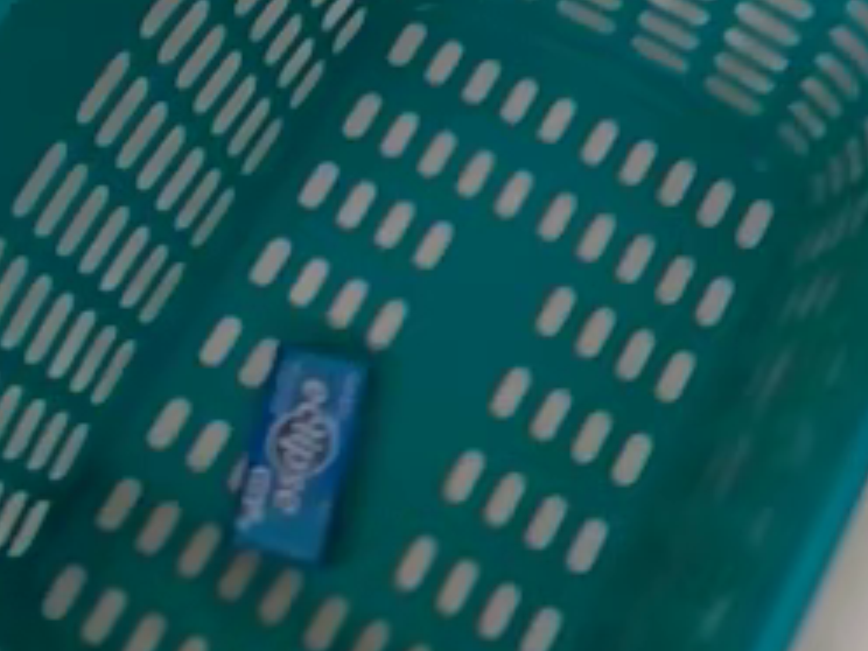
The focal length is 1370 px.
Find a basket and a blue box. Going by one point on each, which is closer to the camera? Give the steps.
Basket: at (481, 36), depth ≈ 58.4 cm
Blue box: at (309, 421), depth ≈ 51.0 cm
Depths: 51.0 < 58.4
Closer: blue box
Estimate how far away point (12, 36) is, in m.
0.37
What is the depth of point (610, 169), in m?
0.57
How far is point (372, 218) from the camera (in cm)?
55.9
